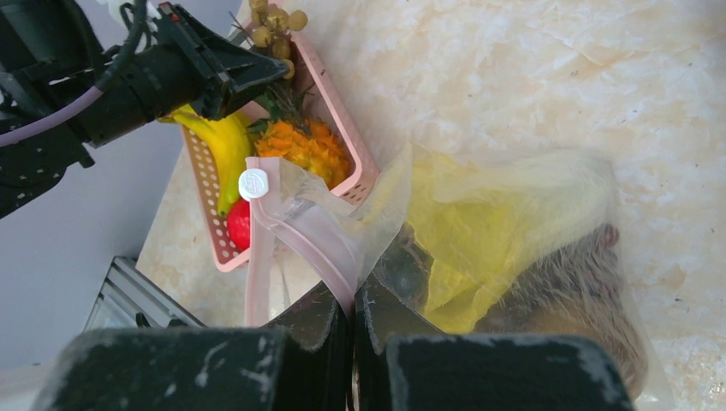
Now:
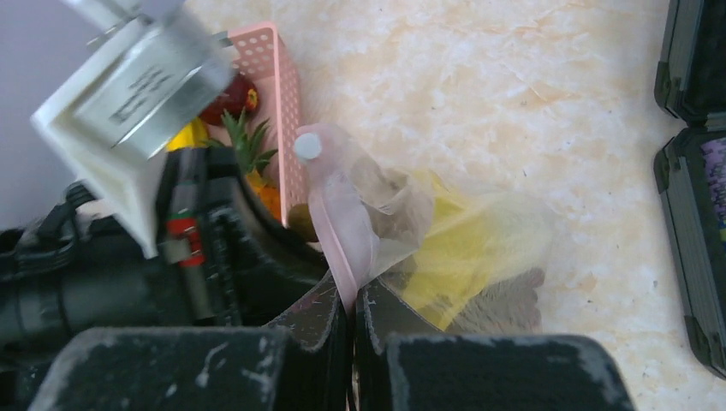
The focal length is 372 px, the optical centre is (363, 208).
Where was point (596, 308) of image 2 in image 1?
[687, 308]
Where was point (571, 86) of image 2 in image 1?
[634, 43]
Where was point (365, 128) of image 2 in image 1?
[400, 127]
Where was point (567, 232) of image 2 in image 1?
[640, 218]
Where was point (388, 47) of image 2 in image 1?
[417, 38]
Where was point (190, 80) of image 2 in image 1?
moved
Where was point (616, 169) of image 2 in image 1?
[704, 134]
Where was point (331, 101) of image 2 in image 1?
[366, 104]
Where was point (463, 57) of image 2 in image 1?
[499, 34]
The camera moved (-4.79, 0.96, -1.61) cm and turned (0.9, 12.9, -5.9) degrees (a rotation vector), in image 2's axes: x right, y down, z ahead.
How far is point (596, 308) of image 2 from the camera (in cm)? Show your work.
Match in image 1: (687, 308)
Lens distortion: small
Without the rotation = (687, 308) rotated by (-0.9, -12.9, 5.9) degrees = (553, 324)
Parallax in x = 553 - 596 = -43 px
Pixels from centre = 553 - 363 = 190 px
Depth = (focal length × move right - pixels from centre × move ahead) / parallax = (372 × (-4.79) - 190 × (-1.61)) / (-43) = (-1781.88 - (-305.9)) / (-43) = -1475.98 / (-43) = 34.3 cm
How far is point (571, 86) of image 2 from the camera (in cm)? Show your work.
Match in image 1: (634, 43)
Lens distortion: small
Without the rotation = (634, 43) rotated by (-0.9, -12.9, 5.9) degrees = (534, 91)
Parallax in x = 534 - 571 = -37 px
Pixels from centre = 534 - 363 = 171 px
Depth = (focal length × move right - pixels from centre × move ahead) / parallax = (372 × (-4.79) - 171 × (-1.61)) / (-37) = (-1781.88 - (-275.31)) / (-37) = -1506.57 / (-37) = 40.7 cm
